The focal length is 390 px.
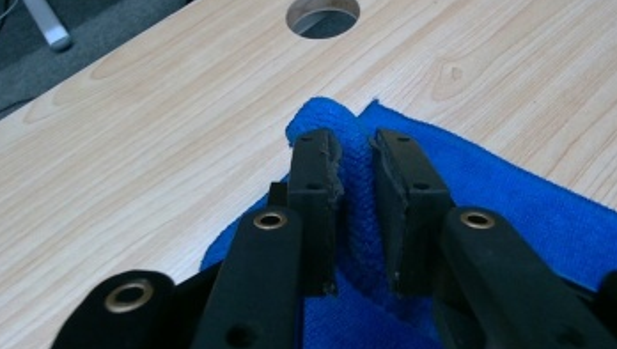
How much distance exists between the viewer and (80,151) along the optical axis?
0.23 metres

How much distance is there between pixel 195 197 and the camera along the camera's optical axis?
20.2 cm

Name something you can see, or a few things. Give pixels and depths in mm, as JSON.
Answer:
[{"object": "towel", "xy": [518, 199], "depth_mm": 172}]

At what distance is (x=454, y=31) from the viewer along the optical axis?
0.23 metres

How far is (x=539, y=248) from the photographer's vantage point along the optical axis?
0.523ft

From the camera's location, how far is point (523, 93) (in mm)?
203

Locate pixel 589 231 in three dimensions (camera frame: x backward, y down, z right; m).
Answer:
(-0.159, 0.025, 0.121)

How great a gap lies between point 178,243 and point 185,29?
15.8cm

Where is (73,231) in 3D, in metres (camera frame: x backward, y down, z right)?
(-0.203, 0.029, -0.120)

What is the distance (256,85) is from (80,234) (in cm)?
12.4

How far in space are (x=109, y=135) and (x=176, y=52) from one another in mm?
71

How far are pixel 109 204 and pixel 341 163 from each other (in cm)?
15.1

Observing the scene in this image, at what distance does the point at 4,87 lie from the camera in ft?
4.23

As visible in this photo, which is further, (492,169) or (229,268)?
(492,169)

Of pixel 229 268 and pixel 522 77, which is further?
pixel 522 77

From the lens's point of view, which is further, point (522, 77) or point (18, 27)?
point (18, 27)

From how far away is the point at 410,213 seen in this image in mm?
83

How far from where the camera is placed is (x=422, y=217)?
0.272ft
